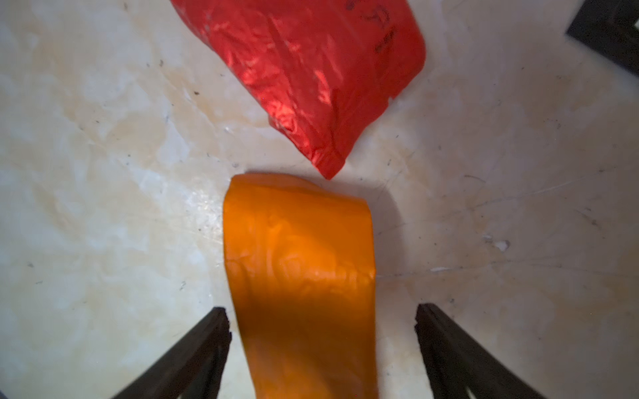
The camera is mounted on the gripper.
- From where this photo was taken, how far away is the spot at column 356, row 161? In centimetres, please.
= 10.6
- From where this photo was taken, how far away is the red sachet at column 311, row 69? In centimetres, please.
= 7.2
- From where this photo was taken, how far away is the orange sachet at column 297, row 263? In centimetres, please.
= 8.1
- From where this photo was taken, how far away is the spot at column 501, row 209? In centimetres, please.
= 11.1
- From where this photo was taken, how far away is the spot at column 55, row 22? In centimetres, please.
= 9.5
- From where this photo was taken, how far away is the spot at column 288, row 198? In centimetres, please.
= 8.7
